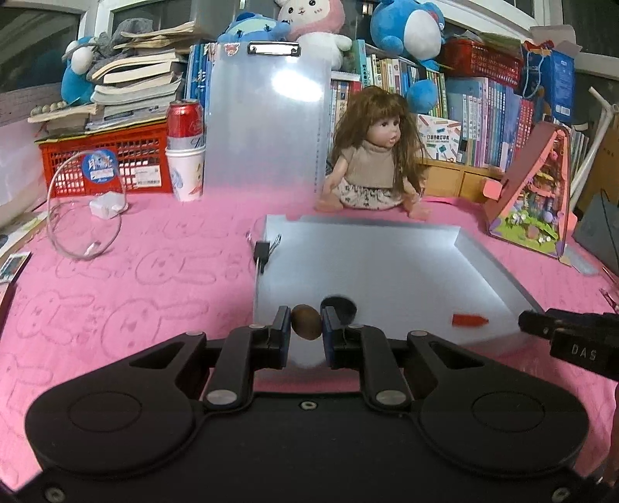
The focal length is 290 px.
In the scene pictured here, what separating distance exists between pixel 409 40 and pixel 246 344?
2.232 feet

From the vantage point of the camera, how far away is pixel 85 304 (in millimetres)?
237

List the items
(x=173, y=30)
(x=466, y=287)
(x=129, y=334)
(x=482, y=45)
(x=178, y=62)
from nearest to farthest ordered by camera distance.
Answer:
(x=129, y=334)
(x=466, y=287)
(x=173, y=30)
(x=178, y=62)
(x=482, y=45)

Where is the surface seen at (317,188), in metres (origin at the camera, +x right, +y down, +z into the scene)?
(0.017, -0.100, 0.512)

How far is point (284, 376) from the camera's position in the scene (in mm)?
197

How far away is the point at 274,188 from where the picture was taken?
51.4 cm

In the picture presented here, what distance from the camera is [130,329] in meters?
0.224

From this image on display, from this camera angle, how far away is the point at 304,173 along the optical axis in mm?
510

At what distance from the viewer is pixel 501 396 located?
0.167ft

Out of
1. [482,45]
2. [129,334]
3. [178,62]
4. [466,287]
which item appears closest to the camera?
[129,334]

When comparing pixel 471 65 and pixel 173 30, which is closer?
pixel 173 30

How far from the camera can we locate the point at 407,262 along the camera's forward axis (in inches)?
14.24

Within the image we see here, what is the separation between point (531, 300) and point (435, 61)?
638 mm

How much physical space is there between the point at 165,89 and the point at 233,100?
138 millimetres

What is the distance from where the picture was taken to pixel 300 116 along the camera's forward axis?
0.489m

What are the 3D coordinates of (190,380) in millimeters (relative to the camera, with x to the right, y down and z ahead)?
(-35, 40, 73)

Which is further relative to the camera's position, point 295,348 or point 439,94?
point 439,94

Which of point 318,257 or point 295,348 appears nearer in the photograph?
point 295,348

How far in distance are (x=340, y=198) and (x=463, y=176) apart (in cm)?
32.6

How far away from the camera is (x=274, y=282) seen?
30.2 cm

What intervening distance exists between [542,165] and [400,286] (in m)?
0.380

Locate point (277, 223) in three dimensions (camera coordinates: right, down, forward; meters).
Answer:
(-0.040, -0.028, 0.381)

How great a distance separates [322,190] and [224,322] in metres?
0.315
